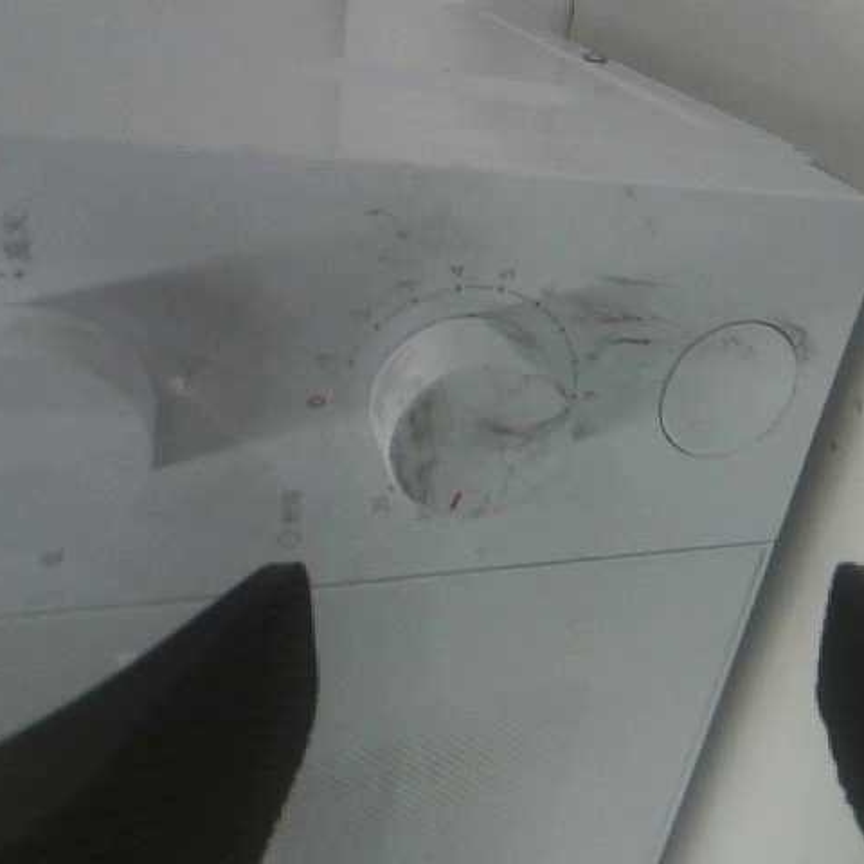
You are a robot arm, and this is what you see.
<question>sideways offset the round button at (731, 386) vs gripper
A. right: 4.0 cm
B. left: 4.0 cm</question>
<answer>A</answer>
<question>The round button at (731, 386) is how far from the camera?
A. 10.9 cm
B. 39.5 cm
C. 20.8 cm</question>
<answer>C</answer>
